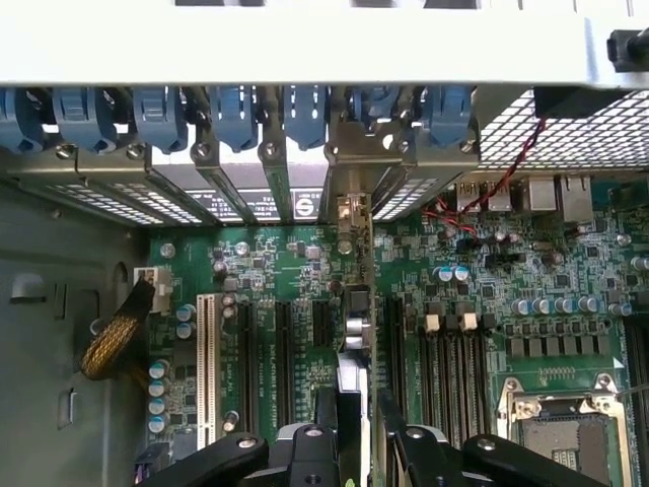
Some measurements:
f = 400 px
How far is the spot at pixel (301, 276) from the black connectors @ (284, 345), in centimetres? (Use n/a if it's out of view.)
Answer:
about 4.0 centimeters
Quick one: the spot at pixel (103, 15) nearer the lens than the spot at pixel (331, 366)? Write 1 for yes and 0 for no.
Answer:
1
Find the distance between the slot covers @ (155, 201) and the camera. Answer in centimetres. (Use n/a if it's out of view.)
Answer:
about 16.1 centimeters
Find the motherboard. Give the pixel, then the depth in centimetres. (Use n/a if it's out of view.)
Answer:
(294, 269), 22.9 centimeters
